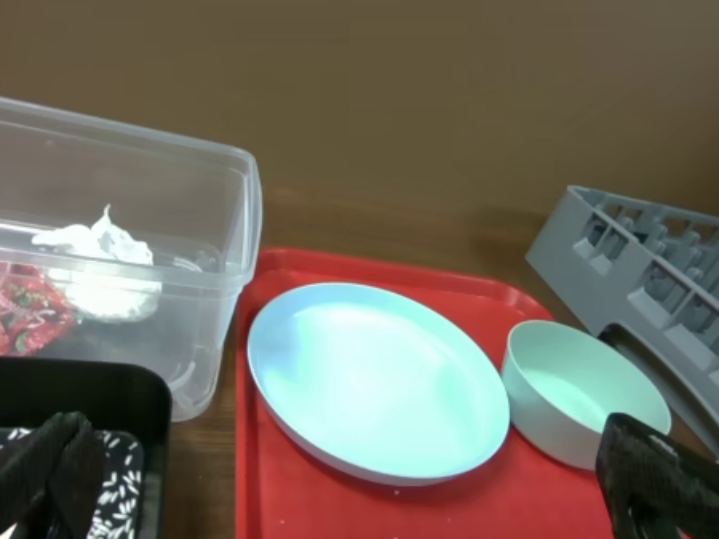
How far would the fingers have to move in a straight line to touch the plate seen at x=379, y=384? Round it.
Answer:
The plate seen at x=379, y=384 is located 28 centimetres from the end effector's fingertips.
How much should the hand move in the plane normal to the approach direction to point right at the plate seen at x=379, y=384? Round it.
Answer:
The in-plane displacement from the gripper axis to the plate seen at x=379, y=384 amounts to 2 centimetres to the right and 17 centimetres down.
